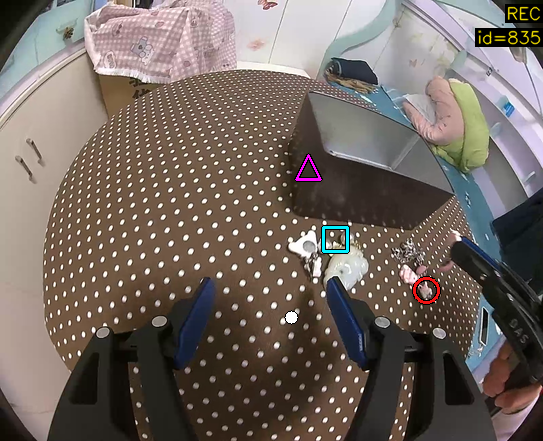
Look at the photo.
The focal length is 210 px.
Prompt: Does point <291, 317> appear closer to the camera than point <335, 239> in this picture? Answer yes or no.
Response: yes

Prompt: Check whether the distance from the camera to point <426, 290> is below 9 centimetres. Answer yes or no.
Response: no

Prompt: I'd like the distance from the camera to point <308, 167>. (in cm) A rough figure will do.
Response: ~14 centimetres

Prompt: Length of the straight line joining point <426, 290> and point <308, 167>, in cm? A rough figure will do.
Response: ~16 centimetres

